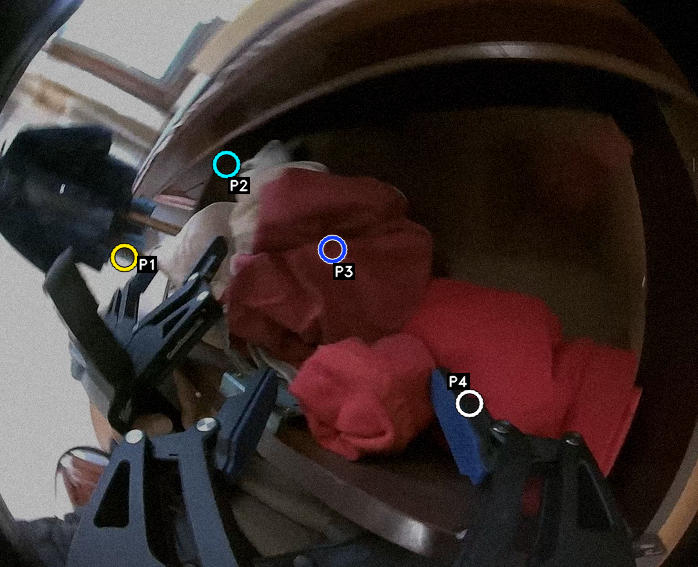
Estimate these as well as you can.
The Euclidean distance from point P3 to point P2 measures 22 cm.
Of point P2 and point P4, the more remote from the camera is point P2.
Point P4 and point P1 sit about 157 cm from each other.
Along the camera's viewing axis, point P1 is 101 cm out.
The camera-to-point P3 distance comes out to 14 cm.
